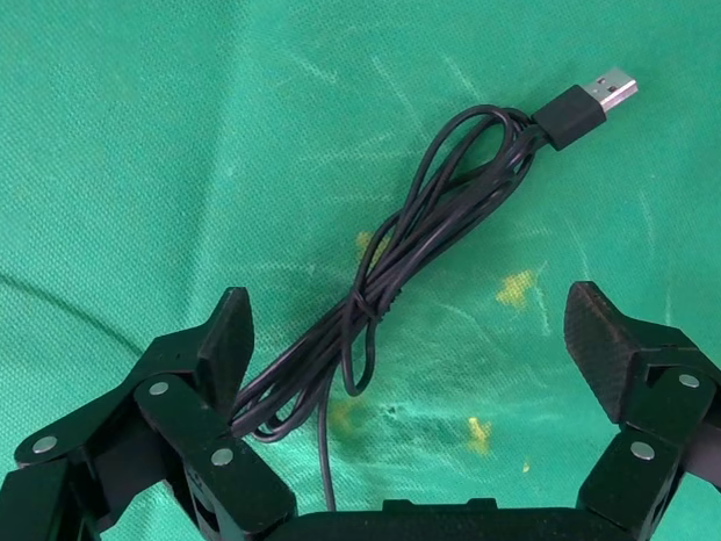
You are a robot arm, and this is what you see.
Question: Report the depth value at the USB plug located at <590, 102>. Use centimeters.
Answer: About 16.1 centimeters.

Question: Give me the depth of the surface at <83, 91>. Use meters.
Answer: About 0.154 meters.

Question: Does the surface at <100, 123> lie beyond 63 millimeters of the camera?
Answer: Yes.

